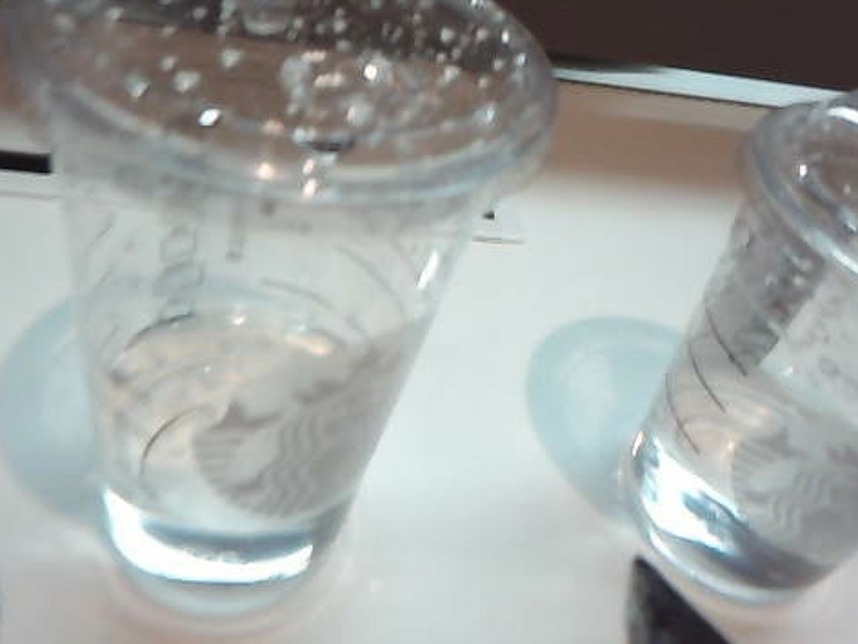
**Question:** Teleop check — nudging the hand 4cm forward, would it still be short of the coffee cup at (x=266, y=275)? Return a boolean.
**Answer:** True

**Question:** In the gripper frame, what is the left/right and up/down move toward the coffee cup at (x=266, y=275) (cm)? A rough figure will do. Positive means right and up.
**Answer:** -1, +1

